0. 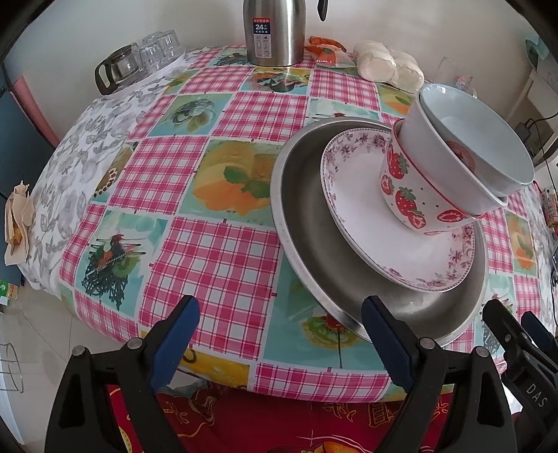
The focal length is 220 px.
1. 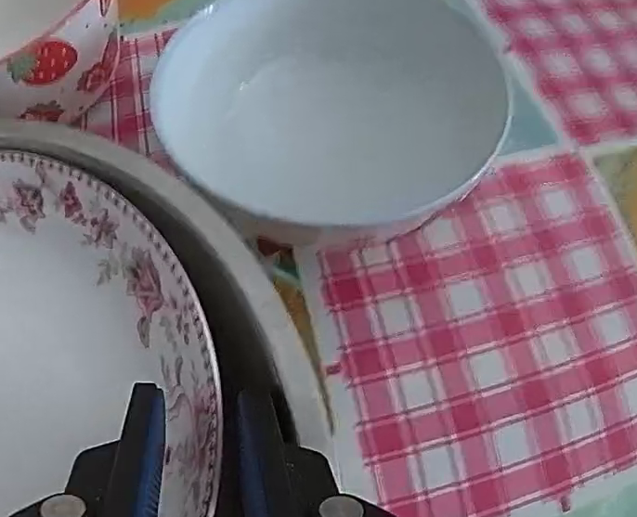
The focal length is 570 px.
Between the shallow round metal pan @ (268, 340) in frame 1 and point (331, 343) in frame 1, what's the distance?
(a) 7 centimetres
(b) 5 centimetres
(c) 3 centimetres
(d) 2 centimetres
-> a
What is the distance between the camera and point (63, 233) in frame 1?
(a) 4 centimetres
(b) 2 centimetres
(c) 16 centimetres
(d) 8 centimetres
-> c
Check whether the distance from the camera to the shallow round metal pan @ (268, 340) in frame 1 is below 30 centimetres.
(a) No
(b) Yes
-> b
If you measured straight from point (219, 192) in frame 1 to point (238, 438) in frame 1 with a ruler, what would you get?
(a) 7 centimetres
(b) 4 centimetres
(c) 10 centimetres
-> a
